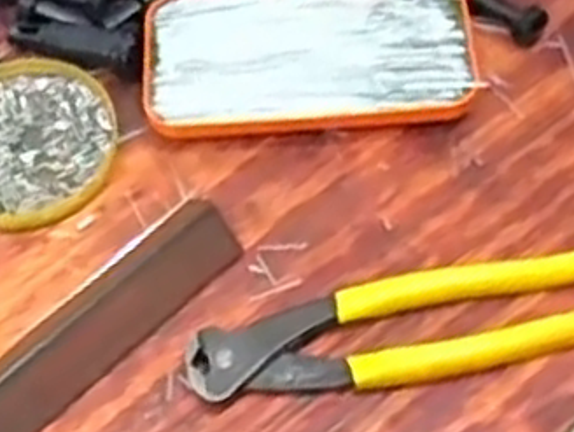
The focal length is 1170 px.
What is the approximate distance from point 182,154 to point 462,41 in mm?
133

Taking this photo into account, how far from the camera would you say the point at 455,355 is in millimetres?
453

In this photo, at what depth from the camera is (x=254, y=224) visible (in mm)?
497

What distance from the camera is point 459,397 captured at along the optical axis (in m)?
0.45

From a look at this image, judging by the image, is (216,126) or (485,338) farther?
(216,126)

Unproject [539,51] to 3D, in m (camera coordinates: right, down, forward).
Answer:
(0.115, -0.075, 0.537)

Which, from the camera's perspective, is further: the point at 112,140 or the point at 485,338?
the point at 112,140

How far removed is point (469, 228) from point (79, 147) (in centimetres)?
17.2

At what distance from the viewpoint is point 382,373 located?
0.45 meters

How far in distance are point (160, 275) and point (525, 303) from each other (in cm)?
14.6

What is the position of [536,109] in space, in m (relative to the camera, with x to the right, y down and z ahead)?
(0.110, -0.047, 0.523)

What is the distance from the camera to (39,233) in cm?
49.6

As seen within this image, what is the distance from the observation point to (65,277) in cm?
49.2

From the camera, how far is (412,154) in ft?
1.68

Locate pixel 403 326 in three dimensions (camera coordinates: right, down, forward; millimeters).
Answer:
(46, 43, 470)

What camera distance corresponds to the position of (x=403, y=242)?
0.49 metres

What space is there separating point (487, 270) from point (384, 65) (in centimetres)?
10.1

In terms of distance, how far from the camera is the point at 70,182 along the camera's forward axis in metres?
0.51

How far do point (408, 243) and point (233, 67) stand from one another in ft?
0.37

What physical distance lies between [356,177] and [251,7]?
0.319 feet

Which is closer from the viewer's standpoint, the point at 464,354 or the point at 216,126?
the point at 464,354
